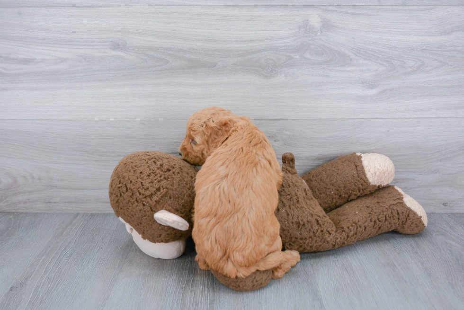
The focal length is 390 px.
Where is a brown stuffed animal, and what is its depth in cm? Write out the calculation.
Position in the image: (298, 210)
Edge pixels: (111, 203), (422, 208)
Size in pixels = √((422 − 111)² + (208 − 203)²) = 311 px
Physical size ≈ 54.0 cm
Distance from the camera = focal length × physical size / size in pixels = 390 × 54.0 / 311 = 67.7 cm
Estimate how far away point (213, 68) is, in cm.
74.2
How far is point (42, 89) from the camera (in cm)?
77.0
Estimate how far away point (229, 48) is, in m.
0.733
